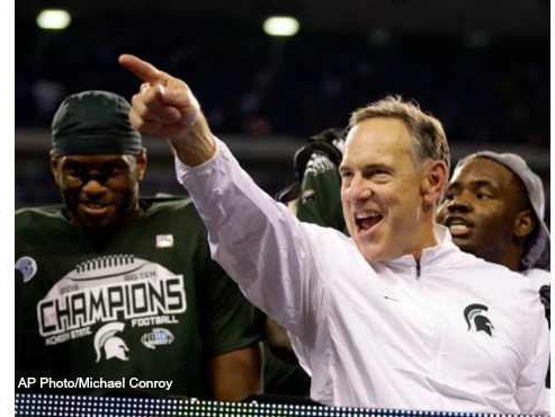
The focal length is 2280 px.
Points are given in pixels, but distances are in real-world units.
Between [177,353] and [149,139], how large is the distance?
75 cm

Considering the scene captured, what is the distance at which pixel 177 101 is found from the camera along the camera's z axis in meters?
6.20

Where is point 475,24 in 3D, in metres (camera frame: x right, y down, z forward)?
(0.70, -0.65, 8.05)

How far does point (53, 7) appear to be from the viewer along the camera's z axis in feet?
26.6

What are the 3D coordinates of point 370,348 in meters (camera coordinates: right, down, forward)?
(0.30, 0.45, 7.35)

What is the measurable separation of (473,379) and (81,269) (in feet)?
4.79

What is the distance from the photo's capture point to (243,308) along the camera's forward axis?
26.0ft

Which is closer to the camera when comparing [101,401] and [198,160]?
[198,160]

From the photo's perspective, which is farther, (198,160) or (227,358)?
(227,358)

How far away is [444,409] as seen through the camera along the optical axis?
7.44 meters

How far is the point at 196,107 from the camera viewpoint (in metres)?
6.34

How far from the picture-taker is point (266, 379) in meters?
7.98

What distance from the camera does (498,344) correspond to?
7.58 meters

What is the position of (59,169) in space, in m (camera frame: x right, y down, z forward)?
(-0.76, -0.14, 7.94)

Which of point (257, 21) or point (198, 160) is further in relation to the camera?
point (257, 21)

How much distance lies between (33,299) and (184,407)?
0.69 meters

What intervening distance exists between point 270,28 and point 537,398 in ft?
5.32

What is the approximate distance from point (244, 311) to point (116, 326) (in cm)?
45

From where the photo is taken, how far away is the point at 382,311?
7.43 meters

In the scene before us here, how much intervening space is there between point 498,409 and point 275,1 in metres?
1.70

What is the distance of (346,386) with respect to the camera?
24.3 ft
